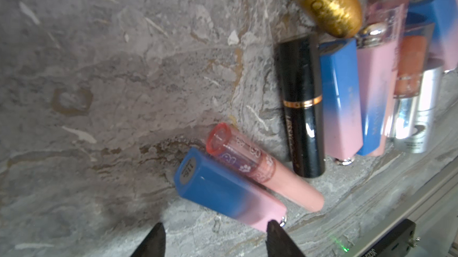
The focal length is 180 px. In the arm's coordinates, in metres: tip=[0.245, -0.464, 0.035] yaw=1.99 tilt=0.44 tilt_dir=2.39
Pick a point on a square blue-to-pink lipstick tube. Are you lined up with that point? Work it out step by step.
Square blue-to-pink lipstick tube: at (228, 196)
Where the gripper would land: (205, 206)
Offset right in the image ≈ 0.007 m
Offset up in the image ≈ 0.018 m
Image right, in the arm's axes = (cos(yaw), sin(yaw)) = (cos(1.99), sin(1.99)) = (-0.407, 0.913)
Image up, in the arm's axes = (-sin(yaw), cos(yaw)) = (-0.913, -0.407)
Move = offset right · image right + offset up · image up = 0.007 · (-0.407, 0.913) + 0.018 · (-0.913, -0.407) = (-0.019, -0.001) m
New position = tip + move = (0.245, -0.464) + (-0.019, -0.001) = (0.226, -0.465) m
Distance to move = √((-0.019)² + (-0.001)²) = 0.019 m
Lined up (within 0.02 m)? 0.019 < 0.02, so yes
